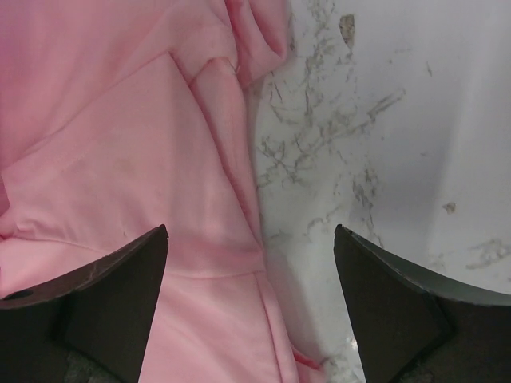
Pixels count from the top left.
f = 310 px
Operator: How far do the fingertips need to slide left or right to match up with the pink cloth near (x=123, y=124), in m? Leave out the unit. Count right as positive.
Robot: -0.078
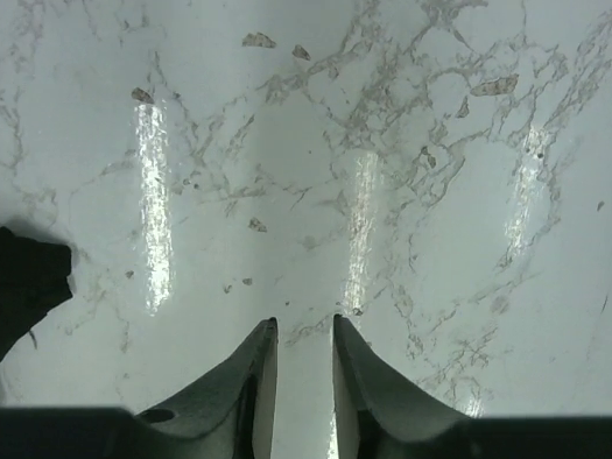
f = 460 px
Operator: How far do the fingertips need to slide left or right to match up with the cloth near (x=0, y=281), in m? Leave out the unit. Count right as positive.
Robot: -0.148
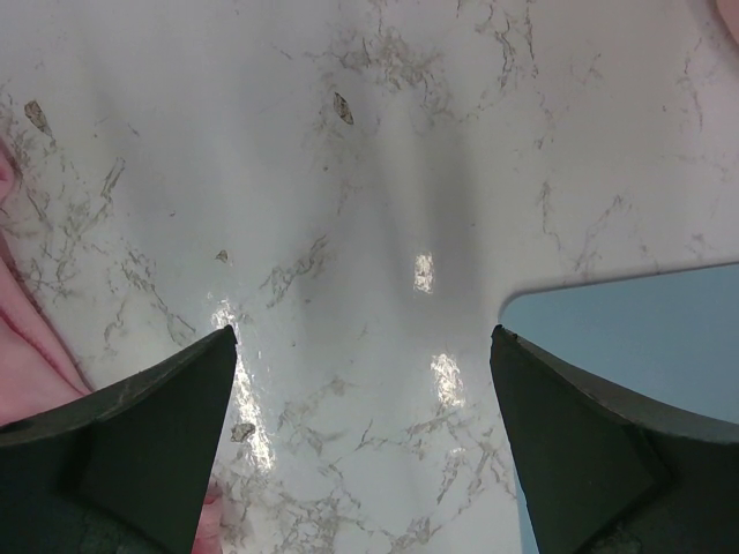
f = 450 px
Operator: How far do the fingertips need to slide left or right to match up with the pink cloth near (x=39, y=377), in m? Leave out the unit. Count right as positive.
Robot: -0.148
